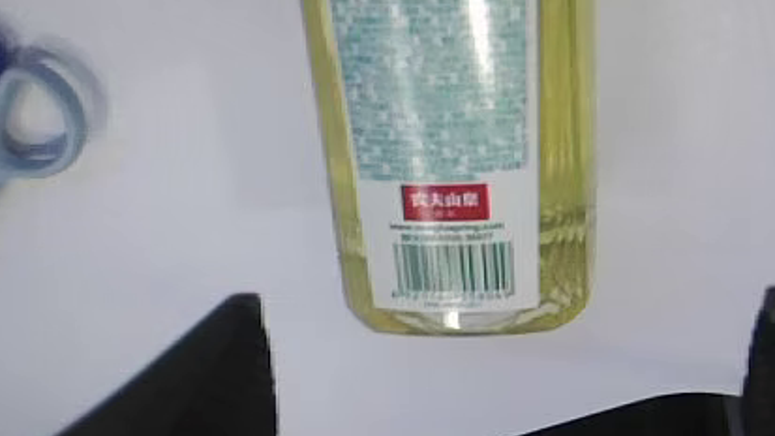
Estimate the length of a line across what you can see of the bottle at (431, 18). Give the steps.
Real span ≈ 5.8 cm
Edge pixels: (309, 22), (592, 15)
Span in pixels = √((592 - 309)² + (22 - 15)²) = 283 px
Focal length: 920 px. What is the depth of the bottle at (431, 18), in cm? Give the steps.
Depth = focal length × real span / span in pixels = 920 × 5.8 / 283 = 18.9 cm
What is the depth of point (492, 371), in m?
0.293
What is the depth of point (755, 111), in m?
0.251
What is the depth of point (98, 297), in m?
0.288
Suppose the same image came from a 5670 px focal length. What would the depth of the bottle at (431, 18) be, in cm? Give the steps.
Depth = focal length × real span / span in pixels = 5670 × 5.8 / 283 = 116.2 cm
